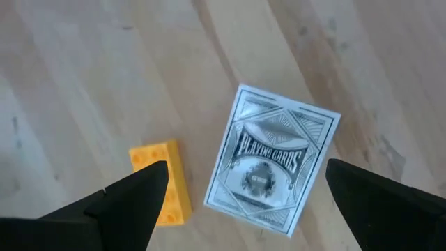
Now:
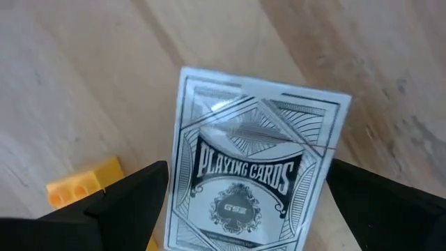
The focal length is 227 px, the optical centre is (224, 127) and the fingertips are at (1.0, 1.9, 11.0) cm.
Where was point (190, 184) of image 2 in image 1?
[232, 159]
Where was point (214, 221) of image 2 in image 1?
[243, 187]
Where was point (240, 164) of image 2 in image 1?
[267, 149]
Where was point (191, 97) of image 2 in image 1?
[243, 102]
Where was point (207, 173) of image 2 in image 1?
[244, 153]
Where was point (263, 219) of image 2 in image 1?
[277, 189]
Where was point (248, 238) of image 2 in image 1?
[264, 202]
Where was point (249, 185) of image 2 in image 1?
[270, 163]
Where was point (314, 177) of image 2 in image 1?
[313, 163]
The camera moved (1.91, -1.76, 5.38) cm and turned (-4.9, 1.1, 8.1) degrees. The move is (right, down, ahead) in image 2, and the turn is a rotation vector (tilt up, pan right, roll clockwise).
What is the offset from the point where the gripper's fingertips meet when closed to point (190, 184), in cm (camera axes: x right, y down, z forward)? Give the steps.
Same point in image 1: (232, 159)
Lens distortion: small
Without the rotation = (232, 159) rotated by (4.9, -1.1, -8.1) degrees = (231, 138)
Parallax in y = 138 - 184 = -46 px
Pixels from centre = 138 - 127 = 11 px
Depth = (focal length × move down - pixels from centre × move ahead) / parallax = (227 × (-1.76) - 11 × 5.38) / (-46) = (-399.52 - 59.18) / (-46) = -458.7 / (-46) = 10.0 cm
Right of the camera = (x - centre x) × depth / focal length = (190 - 224) × 10.0 / 227 = -1.5 cm
Down from the camera = (y - centre y) × depth / focal length = (184 - 127) × 10.0 / 227 = 2.5 cm
Offset = (right, down, depth) - fingertips = (-1.5, 2.5, 10.0) - (1.0, 1.9, 11.0) = (-2.5, 0.6, -1.0) cm
Between the fingers? maybe
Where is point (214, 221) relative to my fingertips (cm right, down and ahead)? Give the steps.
Same point in image 1: (243, 187)
Lens distortion: small
Without the rotation = (243, 187) rotated by (4.9, -1.1, -8.1) degrees = (245, 164)
Parallax in y = 164 - 221 = -57 px
Pixels from centre = 164 - 127 = 37 px
Depth = (focal length × move down - pixels from centre × move ahead) / parallax = (227 × (-1.76) - 37 × 5.38) / (-57) = (-399.52 - 199.06) / (-57) = -598.58 / (-57) = 10.5 cm
Right of the camera = (x - centre x) × depth / focal length = (214 - 224) × 10.5 / 227 = -0.5 cm
Down from the camera = (y - centre y) × depth / focal length = (221 - 127) × 10.5 / 227 = 4.3 cm
Offset = (right, down, depth) - fingertips = (-0.5, 4.3, 10.5) - (1.0, 1.9, 11.0) = (-1.5, 2.4, -0.5) cm
Between the fingers? no
